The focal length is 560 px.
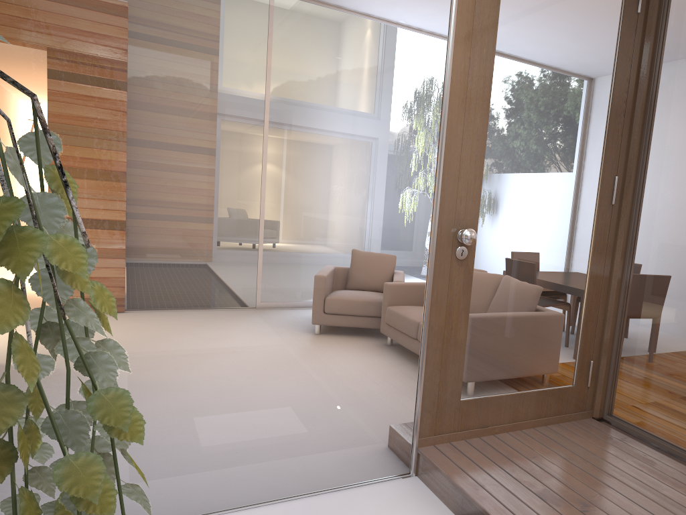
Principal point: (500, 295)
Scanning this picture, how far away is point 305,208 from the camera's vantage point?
6.96 ft

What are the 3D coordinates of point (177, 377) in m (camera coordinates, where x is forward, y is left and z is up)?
(1.98, 1.14, -0.29)

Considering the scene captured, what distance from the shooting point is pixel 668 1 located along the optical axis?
2.83 metres

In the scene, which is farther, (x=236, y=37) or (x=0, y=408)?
(x=236, y=37)

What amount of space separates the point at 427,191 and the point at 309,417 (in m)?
1.04

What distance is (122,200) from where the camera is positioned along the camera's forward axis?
1805 mm

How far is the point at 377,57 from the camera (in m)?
2.17

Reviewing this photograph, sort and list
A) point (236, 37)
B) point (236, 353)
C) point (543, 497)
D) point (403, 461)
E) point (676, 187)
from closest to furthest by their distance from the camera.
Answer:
point (236, 37)
point (236, 353)
point (543, 497)
point (403, 461)
point (676, 187)

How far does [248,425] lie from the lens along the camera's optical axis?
2.15m

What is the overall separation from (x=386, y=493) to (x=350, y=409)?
401 mm

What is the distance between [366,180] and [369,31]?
56cm

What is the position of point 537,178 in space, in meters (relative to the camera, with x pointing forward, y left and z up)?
(2.69, -0.16, 0.56)

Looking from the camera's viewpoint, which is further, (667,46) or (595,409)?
(595,409)

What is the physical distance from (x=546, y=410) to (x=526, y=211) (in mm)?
1057

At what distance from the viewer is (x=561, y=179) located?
277cm

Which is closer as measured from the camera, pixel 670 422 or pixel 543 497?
pixel 543 497

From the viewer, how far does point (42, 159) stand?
0.29 meters

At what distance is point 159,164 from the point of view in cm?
184

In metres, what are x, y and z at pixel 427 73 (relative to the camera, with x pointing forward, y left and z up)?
(2.29, 0.32, 0.90)

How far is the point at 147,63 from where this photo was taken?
178cm

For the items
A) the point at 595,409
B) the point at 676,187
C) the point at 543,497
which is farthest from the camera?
the point at 595,409

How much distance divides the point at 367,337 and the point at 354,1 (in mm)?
1293

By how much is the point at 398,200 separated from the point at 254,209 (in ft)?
1.82
